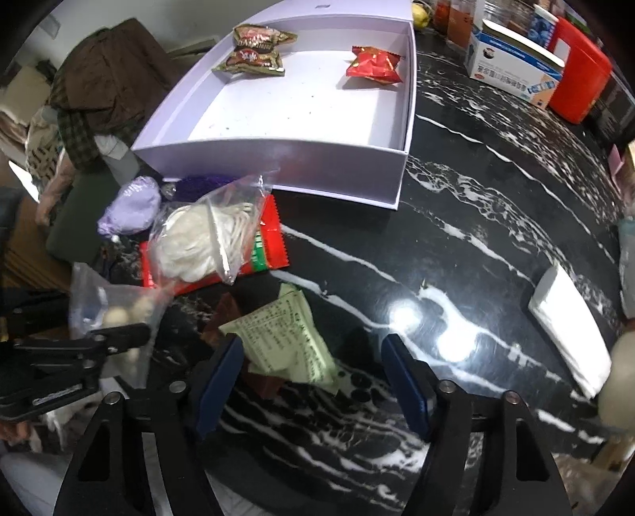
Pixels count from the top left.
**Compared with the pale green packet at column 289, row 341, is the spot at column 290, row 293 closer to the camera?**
No

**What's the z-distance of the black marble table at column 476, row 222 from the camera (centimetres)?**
14.6

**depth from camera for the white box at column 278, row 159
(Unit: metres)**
0.139

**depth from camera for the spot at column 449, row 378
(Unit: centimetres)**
12.8

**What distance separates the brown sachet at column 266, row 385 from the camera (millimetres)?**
144

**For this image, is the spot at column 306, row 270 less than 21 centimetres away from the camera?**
Yes

